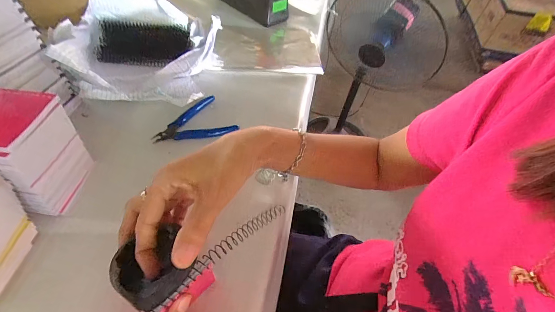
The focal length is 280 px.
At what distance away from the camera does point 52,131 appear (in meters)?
0.29

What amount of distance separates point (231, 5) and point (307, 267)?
62.7 cm

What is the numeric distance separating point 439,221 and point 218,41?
582mm

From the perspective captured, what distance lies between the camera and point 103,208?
33.0 centimetres

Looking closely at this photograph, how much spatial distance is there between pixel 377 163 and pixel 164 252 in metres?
0.26

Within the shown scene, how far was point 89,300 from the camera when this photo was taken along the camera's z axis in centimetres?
27.0

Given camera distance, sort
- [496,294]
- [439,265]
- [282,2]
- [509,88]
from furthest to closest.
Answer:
[282,2] > [439,265] > [509,88] > [496,294]

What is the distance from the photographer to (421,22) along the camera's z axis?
0.88 meters

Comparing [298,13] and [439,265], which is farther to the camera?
[298,13]

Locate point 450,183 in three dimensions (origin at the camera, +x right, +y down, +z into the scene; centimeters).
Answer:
(14.8, 2.3, 23.6)

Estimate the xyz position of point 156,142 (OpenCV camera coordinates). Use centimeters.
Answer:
(-17.2, -1.9, 39.1)

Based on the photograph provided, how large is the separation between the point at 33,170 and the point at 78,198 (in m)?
0.07

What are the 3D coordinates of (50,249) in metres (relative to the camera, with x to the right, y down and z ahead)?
(-0.244, 0.101, 0.297)

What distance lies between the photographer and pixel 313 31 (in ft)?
2.00

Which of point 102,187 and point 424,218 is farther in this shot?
point 102,187

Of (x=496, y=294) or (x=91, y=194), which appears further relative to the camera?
(x=91, y=194)

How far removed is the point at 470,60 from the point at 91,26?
2230 mm

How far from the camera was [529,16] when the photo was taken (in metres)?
1.78

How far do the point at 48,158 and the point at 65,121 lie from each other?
0.146ft

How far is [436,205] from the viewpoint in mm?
244

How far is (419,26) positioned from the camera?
892mm

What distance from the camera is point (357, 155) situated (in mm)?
341

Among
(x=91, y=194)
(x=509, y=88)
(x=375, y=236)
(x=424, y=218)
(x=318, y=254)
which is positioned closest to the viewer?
(x=509, y=88)
